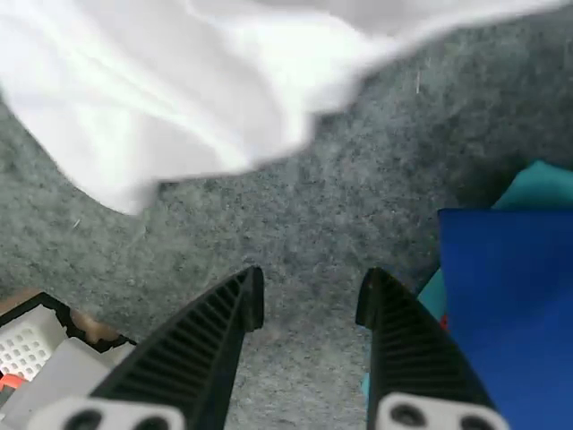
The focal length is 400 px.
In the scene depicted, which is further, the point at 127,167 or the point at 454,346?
the point at 127,167

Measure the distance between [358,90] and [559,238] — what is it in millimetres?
80

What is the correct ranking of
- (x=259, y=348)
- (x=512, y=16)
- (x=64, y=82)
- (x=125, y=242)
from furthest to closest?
(x=259, y=348) → (x=125, y=242) → (x=64, y=82) → (x=512, y=16)

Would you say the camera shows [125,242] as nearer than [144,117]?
No

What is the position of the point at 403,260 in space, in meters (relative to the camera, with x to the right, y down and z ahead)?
(0.049, 0.020, 0.182)

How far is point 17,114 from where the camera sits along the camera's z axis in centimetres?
17.3

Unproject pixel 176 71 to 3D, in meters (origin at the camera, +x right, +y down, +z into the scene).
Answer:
(-0.044, -0.054, 0.151)

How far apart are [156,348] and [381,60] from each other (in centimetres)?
11.2

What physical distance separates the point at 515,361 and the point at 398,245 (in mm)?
61

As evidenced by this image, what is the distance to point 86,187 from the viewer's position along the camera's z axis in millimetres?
187

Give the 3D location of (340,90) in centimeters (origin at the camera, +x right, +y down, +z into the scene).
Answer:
(1.6, -4.5, 14.5)

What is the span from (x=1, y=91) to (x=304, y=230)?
0.461 feet

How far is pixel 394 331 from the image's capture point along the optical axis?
9.9cm

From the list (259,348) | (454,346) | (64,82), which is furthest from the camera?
(259,348)

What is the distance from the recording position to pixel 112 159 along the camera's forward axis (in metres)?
0.177

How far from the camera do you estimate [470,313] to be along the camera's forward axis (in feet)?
0.470

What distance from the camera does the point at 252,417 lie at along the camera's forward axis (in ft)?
0.896

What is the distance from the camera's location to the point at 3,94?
0.169 metres

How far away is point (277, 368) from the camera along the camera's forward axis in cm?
24.0

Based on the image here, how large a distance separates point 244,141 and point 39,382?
0.182 metres

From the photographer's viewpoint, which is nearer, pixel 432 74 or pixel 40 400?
pixel 432 74

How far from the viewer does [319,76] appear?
144mm

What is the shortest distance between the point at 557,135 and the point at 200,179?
0.453 ft
